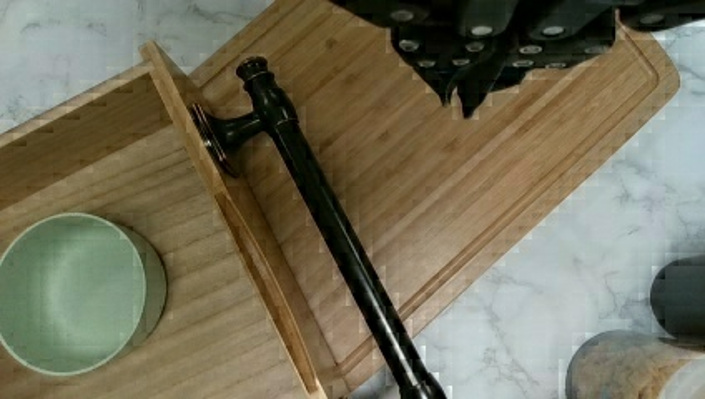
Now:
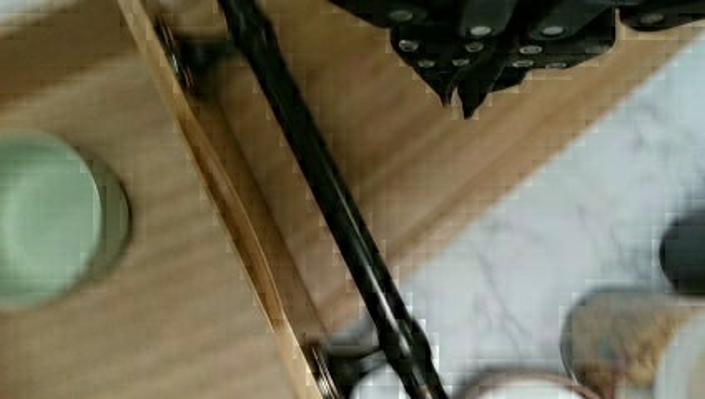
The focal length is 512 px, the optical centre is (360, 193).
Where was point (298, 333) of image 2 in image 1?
[327, 389]
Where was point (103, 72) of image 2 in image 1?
[139, 151]
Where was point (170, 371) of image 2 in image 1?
out of view
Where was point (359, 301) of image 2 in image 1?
[378, 355]
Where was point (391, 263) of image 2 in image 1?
[405, 316]
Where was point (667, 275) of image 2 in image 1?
[657, 318]
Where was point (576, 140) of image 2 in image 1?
[568, 196]
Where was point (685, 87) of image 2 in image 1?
[665, 145]
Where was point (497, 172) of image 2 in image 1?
[499, 228]
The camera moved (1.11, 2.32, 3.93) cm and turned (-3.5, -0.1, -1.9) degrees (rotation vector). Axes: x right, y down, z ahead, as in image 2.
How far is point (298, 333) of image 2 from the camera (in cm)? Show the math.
Match in image 1: (327, 389)
Lens distortion: small
Without the rotation = (327, 389) rotated by (3.5, 0.1, 1.9) degrees = (323, 353)
Disparity in x = 323 - 298 = 25 px
Pixels from centre = 323 - 360 = -37 px
Depth = (focal length · move right - pixels from centre · move ahead) / disparity = (512 · 1.11 - (-37) · 3.93) / 25 = (568.32 - (-145.41)) / 25 = 713.73 / 25 = 28.5 cm
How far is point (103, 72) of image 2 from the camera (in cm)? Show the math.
Match in image 1: (139, 151)
Lens distortion: small
Without the rotation = (139, 151) rotated by (3.5, 0.1, 1.9) degrees = (140, 112)
Disparity in y = 112 - 72 = 40 px
Pixels from centre = 112 - 193 = -81 px
Depth = (focal length · move down - pixels from centre · move ahead) / disparity = (512 · 2.32 - (-81) · 3.93) / 40 = (1187.84 - (-318.33)) / 40 = 1506.17 / 40 = 37.7 cm
